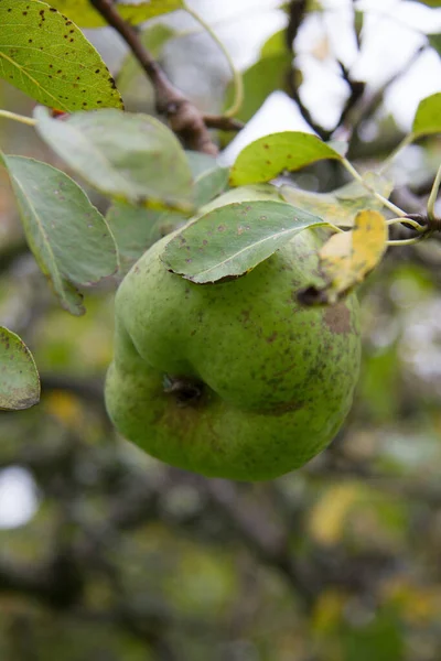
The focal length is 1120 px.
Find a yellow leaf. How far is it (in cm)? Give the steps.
Pixel: (353, 253)
Edge pixels: (326, 301), (380, 214)
Apparent size = √((380 − 326)² + (301 − 214)²) = 102 px
Physical size ≈ 2.7 cm
Distance from the camera = focal length × physical size ÷ apparent size = 1120 × 2.7 ÷ 102 = 29.6 cm
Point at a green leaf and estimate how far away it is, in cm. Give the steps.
Pixel: (234, 239)
Edge pixels: (164, 263), (315, 216)
Apparent size = √((315 − 164)² + (263 − 216)²) = 158 px
Physical size ≈ 4.7 cm
Distance from the camera = focal length × physical size ÷ apparent size = 1120 × 4.7 ÷ 158 = 33.3 cm
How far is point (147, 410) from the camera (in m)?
0.392
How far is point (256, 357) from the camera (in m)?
0.345
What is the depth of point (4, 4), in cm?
34.3
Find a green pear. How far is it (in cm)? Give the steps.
Pixel: (232, 366)
Edge pixels: (108, 375), (359, 353)
Apparent size = √((359 − 108)² + (375 − 353)²) = 252 px
Physical size ≈ 8.1 cm
Distance from the camera = focal length × physical size ÷ apparent size = 1120 × 8.1 ÷ 252 = 36.0 cm
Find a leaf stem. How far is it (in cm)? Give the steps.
Pixel: (372, 190)
Edge pixels: (342, 161), (405, 215)
Apparent size = √((405 − 342)² + (215 − 161)²) = 83 px
Physical size ≈ 2.8 cm
Distance from the camera = focal length × physical size ÷ apparent size = 1120 × 2.8 ÷ 83 = 37.8 cm
